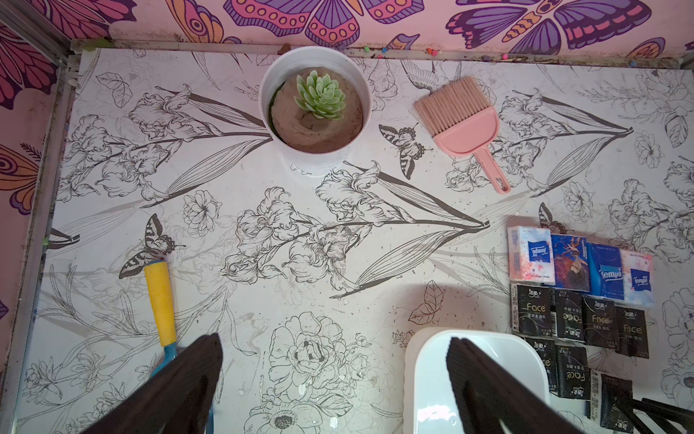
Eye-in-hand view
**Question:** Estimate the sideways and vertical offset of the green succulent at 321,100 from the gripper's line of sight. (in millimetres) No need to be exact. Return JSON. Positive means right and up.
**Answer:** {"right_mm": -18, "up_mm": 70}

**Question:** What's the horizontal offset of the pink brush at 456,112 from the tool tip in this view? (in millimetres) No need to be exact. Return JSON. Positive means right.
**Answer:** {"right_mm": 199}

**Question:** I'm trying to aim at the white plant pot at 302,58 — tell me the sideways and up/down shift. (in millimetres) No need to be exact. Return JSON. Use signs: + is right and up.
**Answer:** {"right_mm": -43, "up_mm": 112}

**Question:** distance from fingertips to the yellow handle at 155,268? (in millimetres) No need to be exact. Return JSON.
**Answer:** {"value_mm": 329}

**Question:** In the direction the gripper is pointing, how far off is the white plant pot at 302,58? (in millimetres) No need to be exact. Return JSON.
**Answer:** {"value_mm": 283}

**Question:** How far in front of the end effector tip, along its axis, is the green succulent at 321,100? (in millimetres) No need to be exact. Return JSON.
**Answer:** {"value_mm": 231}

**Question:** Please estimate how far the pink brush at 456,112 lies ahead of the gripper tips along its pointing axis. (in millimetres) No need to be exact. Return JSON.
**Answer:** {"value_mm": 373}

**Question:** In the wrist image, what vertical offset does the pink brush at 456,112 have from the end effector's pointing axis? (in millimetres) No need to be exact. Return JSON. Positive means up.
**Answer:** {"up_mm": 45}

